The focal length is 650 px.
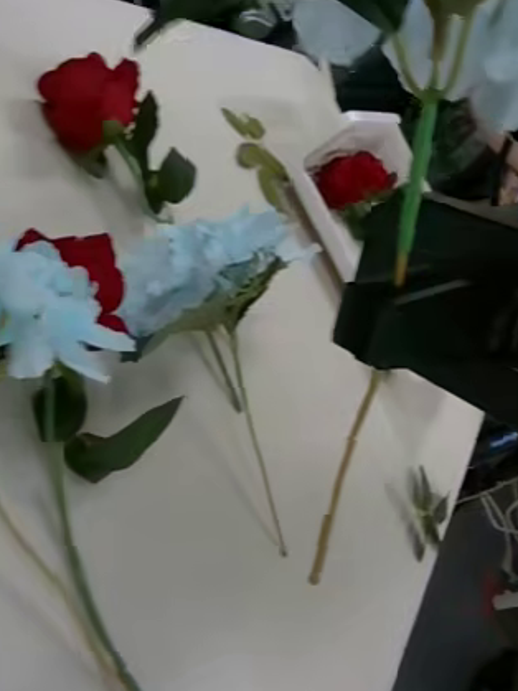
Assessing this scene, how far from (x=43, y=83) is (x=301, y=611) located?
1.523 feet

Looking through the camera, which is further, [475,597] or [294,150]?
[475,597]

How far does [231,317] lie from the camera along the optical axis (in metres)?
0.498

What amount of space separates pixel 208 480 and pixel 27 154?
283mm

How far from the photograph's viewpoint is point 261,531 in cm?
52.8

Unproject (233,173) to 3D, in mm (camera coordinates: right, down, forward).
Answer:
(-29, -198, 743)

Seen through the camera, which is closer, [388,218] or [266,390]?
[388,218]

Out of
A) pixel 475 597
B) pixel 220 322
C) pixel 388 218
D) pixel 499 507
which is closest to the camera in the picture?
pixel 388 218

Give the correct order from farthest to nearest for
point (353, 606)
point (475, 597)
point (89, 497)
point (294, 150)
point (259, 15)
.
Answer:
point (475, 597), point (259, 15), point (294, 150), point (353, 606), point (89, 497)

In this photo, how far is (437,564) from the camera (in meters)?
2.499

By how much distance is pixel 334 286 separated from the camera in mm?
844

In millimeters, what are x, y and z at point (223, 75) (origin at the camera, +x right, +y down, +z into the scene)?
(-46, -351, 829)

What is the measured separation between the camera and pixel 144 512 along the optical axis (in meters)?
0.437

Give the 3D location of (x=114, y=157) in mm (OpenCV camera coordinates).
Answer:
(-126, -165, 565)

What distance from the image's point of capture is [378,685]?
57.8 centimetres

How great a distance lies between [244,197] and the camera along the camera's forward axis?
74.4 centimetres

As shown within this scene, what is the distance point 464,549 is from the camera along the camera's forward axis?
9.007 ft

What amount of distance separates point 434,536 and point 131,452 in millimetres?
502

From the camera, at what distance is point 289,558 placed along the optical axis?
0.545 m

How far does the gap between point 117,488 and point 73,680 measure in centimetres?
11.6

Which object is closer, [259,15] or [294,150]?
[294,150]

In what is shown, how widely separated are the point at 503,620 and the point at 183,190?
9.245ft

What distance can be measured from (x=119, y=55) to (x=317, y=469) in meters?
0.459
